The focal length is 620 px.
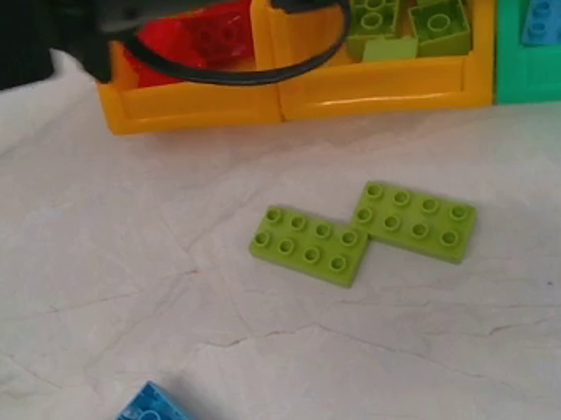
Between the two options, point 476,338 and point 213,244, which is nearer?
point 476,338

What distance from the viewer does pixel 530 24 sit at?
364 millimetres

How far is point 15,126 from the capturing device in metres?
0.482

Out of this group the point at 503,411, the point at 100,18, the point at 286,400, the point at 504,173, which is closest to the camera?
the point at 100,18

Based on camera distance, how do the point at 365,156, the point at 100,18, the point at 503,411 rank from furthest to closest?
the point at 365,156, the point at 503,411, the point at 100,18

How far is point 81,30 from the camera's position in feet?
0.503

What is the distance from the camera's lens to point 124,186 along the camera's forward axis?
423 millimetres

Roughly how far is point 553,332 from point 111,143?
309 millimetres

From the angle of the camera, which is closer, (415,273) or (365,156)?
(415,273)

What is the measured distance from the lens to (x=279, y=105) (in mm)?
375

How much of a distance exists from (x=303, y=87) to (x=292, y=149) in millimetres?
47

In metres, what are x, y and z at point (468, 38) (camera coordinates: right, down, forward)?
(0.111, -0.101, 0.373)

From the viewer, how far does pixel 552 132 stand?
14.04 inches

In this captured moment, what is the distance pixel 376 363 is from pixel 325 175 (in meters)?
0.120

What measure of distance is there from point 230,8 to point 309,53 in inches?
3.21

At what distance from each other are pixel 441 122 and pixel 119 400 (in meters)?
0.250

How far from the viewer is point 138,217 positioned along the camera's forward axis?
1.335ft

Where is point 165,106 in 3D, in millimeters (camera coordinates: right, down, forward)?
(-73, -65, 395)

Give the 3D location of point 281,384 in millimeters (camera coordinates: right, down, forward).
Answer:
(0, 93, 329)

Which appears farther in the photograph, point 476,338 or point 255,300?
point 255,300

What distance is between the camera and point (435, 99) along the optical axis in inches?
13.83

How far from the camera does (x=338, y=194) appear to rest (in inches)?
14.77

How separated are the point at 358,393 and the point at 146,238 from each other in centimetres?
16.8
